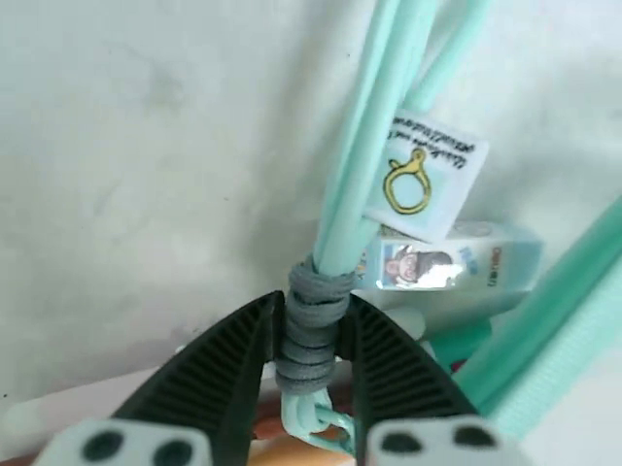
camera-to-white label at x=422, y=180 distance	114 mm.
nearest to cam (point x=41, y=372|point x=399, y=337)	Point x=399, y=337.
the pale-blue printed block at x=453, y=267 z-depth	129 mm.
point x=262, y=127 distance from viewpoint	128 mm.
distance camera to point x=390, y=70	103 mm.
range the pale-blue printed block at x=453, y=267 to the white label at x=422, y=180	31 mm.
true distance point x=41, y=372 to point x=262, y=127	119 mm.
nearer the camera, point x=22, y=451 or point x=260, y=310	Point x=260, y=310.
